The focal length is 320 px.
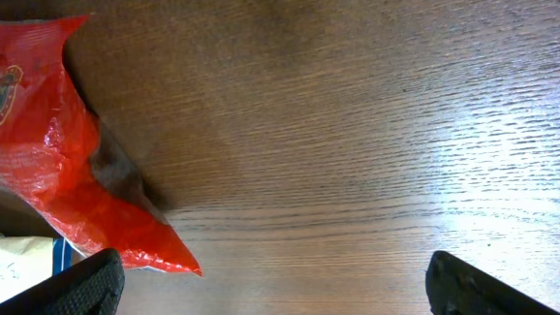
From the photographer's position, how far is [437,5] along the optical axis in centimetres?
11.8

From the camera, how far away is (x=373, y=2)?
12.0cm

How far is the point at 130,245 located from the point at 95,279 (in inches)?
3.16

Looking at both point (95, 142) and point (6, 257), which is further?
point (6, 257)

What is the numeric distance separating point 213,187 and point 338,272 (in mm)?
104

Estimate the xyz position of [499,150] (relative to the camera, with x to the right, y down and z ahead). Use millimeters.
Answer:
(102, -3, 147)

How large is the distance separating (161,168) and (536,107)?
18.9 cm

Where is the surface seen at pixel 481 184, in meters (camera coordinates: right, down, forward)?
(0.101, 0.014, 0.159)

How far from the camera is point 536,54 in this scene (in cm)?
12.2

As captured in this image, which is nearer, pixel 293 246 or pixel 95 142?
pixel 95 142

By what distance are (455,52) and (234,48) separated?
0.302 feet

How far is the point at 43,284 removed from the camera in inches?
2.70

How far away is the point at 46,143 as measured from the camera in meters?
0.143

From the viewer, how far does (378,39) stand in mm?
128

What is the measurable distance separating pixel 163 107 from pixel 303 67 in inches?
3.01

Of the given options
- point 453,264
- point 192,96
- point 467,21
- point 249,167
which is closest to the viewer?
point 453,264

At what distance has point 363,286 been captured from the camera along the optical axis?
22.0 centimetres

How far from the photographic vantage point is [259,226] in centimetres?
20.2

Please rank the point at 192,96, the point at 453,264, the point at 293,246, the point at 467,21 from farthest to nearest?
the point at 293,246 → the point at 192,96 → the point at 467,21 → the point at 453,264

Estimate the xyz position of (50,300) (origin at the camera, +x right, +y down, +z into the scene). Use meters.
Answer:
(-0.048, 0.030, 0.065)

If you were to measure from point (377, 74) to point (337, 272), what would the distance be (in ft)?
0.460

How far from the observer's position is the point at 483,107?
0.137 m
